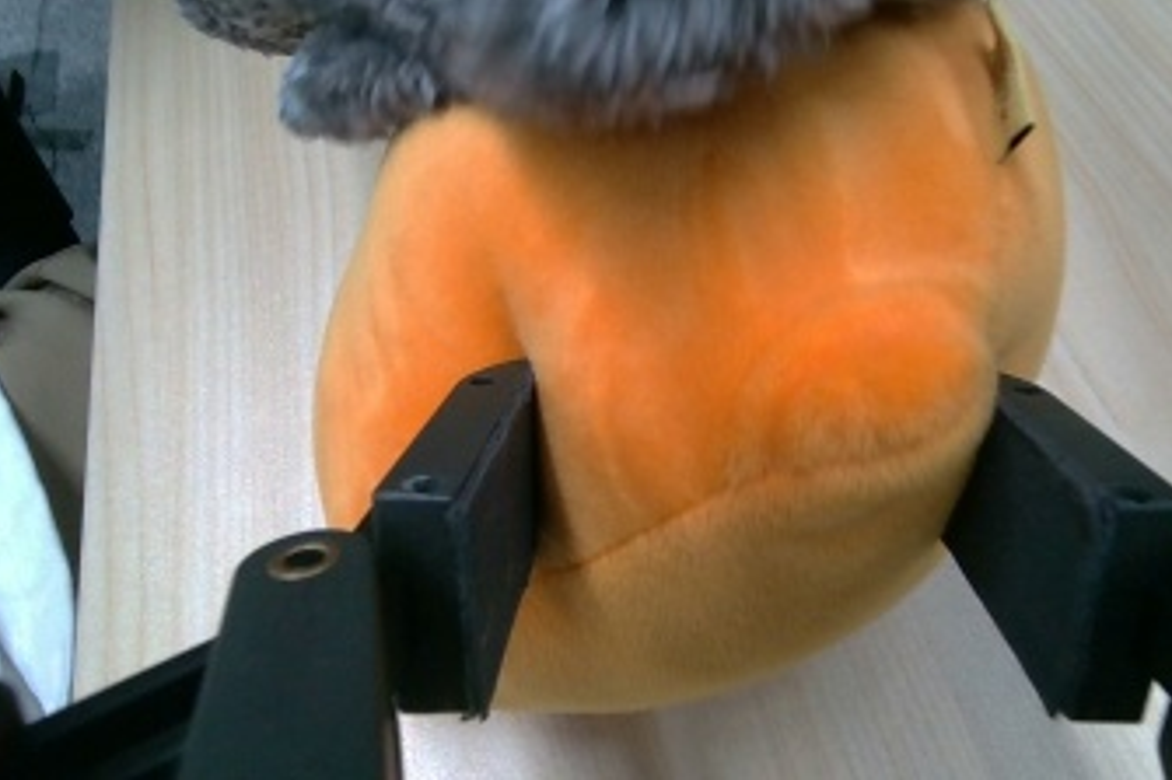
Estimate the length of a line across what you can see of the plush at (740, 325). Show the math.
Real size ≈ 9.2 cm
Opposite edges: (330, 325), (1051, 325)
Size in the image = 1051 - 330 = 721 px
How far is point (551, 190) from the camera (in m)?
0.081
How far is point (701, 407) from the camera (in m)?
0.079
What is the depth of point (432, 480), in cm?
6.8
